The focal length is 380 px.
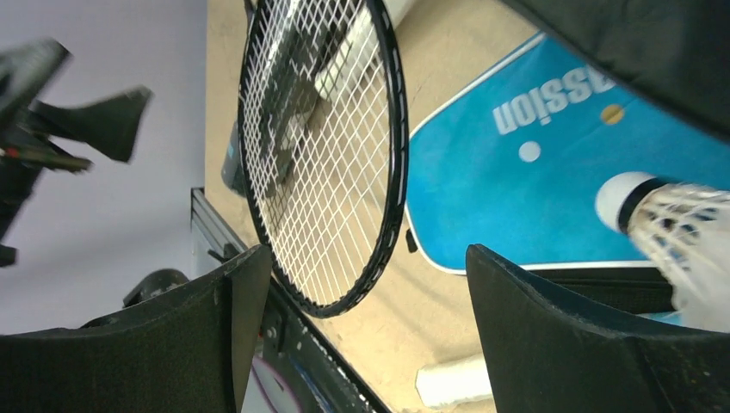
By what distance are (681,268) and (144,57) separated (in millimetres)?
704

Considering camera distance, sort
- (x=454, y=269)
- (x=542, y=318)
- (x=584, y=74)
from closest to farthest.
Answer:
(x=542, y=318)
(x=584, y=74)
(x=454, y=269)

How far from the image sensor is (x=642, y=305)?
170mm

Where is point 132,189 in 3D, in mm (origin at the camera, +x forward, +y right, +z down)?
(658, -426, -41)

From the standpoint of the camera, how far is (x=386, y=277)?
0.322 meters

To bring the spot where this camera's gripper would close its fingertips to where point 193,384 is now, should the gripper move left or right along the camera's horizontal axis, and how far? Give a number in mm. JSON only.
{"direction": "left", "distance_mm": 39}

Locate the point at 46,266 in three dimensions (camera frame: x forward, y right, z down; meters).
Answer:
(0.626, -0.551, 0.091)

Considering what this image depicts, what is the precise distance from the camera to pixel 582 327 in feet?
0.223

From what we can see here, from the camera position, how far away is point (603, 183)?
6.36 inches

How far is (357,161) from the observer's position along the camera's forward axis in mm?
330

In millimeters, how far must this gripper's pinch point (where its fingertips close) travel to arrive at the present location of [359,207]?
189

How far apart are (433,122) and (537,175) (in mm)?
74

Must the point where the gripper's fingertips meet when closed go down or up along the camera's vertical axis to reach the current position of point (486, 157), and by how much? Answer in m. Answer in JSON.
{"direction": "up", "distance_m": 0.047}

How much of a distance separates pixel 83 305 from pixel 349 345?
0.604 m

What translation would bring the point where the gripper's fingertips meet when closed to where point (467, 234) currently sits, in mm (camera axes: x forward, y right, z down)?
(77, 60, -2)

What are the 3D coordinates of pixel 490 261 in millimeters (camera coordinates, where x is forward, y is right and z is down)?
(120, 38, 16)

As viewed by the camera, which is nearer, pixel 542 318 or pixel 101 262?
pixel 542 318

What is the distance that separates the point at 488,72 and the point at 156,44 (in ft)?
1.925

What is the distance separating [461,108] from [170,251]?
0.720 meters

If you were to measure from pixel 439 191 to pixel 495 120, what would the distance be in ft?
0.189

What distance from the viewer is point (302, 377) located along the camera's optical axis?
45.5 centimetres

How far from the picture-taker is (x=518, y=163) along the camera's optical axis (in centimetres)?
19.8

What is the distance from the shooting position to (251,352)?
12.4 centimetres

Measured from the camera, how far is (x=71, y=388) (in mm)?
53

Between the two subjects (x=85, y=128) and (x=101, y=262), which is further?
(x=101, y=262)

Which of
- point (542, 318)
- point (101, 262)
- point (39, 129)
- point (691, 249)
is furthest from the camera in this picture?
point (101, 262)

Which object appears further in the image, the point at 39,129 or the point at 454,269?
the point at 39,129
